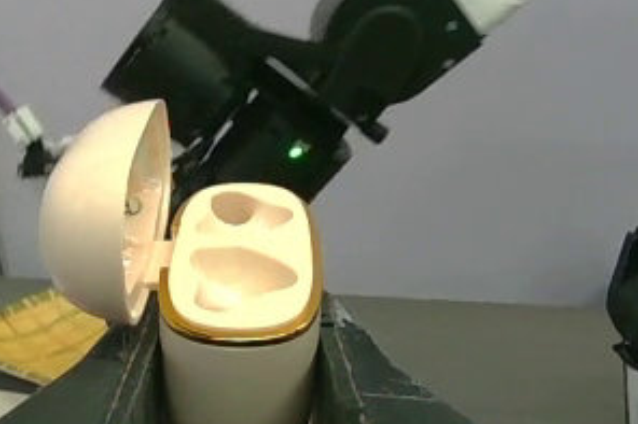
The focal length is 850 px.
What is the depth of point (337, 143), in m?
0.410
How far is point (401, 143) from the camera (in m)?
0.811
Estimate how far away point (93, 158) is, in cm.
11.9
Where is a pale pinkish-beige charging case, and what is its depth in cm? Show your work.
Position in the image: (236, 280)
Edges: (89, 125), (309, 414)
Apparent size = √((309 − 89)² + (414 − 125)²) = 363 px
True size ≈ 5.4 cm
Distance = focal length × true size ÷ apparent size = 850 × 5.4 ÷ 363 = 12.6 cm
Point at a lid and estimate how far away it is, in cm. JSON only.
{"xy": [106, 196], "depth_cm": 11.2}
